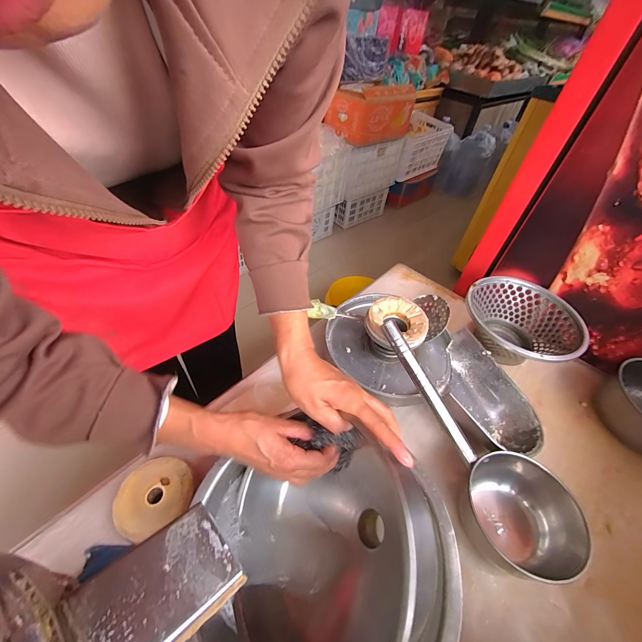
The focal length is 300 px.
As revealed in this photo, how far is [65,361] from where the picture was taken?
278 mm

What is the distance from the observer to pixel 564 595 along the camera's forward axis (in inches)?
15.62

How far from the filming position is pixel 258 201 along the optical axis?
1.105 feet

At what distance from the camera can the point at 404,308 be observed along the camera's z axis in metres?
0.556

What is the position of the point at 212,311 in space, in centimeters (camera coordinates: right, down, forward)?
(-22.0, -1.9, 60.7)

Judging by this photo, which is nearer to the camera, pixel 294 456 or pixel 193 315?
pixel 294 456

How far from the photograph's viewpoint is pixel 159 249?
47.3 centimetres

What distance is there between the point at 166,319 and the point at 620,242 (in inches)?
33.46

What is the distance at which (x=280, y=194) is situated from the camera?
13.42 inches

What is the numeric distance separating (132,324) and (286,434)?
32.6cm

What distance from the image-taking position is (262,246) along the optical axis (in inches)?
13.65

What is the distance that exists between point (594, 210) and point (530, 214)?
0.111 metres

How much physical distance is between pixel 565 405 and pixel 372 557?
0.500 meters

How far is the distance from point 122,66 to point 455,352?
62.0 cm

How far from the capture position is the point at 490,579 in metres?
0.400

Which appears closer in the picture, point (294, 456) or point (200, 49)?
point (200, 49)

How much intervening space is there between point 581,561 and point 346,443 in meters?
0.302

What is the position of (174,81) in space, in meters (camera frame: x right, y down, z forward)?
(-0.074, -0.121, 0.152)

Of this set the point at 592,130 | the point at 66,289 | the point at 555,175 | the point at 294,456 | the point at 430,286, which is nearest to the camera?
the point at 294,456

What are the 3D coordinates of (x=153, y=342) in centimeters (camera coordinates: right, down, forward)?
(-29.9, 3.7, 53.5)

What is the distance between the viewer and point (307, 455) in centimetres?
34.8

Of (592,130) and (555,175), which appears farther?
(555,175)

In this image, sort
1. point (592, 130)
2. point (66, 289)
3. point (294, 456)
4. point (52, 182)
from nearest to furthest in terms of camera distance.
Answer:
point (52, 182) → point (294, 456) → point (66, 289) → point (592, 130)
